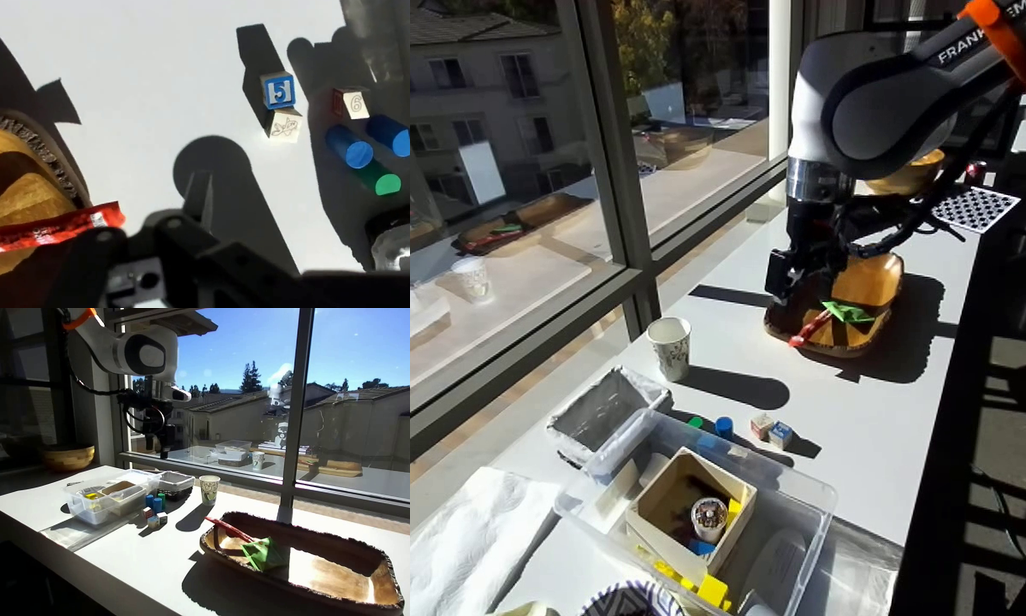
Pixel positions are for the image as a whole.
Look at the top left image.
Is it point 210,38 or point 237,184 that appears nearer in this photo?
point 210,38

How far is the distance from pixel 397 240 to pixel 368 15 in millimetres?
237

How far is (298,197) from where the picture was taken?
17.87 inches

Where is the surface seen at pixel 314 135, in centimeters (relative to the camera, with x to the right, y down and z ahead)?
(12.3, -2.1, 42.7)

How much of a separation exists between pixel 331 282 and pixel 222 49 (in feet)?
1.081

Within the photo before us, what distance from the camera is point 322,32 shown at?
0.389m

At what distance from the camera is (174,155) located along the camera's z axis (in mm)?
429

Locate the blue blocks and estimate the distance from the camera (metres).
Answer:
(349, 147), 0.372 metres

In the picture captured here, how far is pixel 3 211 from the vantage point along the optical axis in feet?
1.389

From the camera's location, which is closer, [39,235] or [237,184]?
[39,235]

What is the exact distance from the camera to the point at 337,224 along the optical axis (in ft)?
1.538

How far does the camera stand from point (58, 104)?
0.404 m

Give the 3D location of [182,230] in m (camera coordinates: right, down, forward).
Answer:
(-0.006, 0.022, 0.113)

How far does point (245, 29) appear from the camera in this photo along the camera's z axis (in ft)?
1.264

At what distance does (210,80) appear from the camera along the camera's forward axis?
15.81 inches

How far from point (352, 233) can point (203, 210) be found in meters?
0.401

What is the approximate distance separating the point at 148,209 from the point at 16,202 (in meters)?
0.134

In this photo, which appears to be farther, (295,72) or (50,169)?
(295,72)
